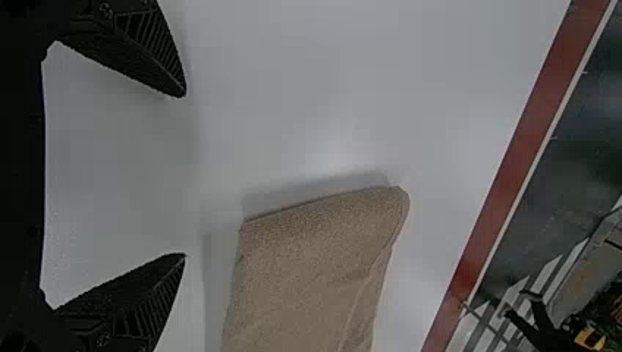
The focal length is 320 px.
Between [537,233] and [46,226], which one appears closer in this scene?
[46,226]

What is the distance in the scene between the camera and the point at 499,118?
1.253ft

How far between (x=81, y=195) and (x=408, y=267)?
39.2 cm

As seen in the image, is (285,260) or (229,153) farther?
(285,260)

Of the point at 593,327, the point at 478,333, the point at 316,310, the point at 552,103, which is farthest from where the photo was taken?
the point at 593,327

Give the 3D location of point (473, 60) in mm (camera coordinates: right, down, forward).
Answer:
(159, -112, 311)

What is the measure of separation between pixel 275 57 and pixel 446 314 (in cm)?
355.0

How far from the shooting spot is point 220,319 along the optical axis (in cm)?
29.6

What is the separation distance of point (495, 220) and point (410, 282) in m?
2.647

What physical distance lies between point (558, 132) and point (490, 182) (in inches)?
106.71

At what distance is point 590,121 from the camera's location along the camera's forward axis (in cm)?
277.0

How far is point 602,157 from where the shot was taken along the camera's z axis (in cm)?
342.0

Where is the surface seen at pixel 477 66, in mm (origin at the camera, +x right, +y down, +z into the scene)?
(168, -109, 318)

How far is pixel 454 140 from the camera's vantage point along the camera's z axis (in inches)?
14.04

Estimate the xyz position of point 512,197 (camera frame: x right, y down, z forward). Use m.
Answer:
(1.701, 0.190, 2.662)

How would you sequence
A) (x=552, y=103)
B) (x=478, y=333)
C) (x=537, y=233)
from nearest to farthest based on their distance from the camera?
1. (x=552, y=103)
2. (x=537, y=233)
3. (x=478, y=333)

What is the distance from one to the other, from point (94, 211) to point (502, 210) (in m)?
3.055

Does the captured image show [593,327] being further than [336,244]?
Yes

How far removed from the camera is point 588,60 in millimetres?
2248

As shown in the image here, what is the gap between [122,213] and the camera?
20.5 cm

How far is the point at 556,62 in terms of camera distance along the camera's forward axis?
205.2 centimetres

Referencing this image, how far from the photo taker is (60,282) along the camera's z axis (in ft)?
0.670

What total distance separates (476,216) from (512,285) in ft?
13.694
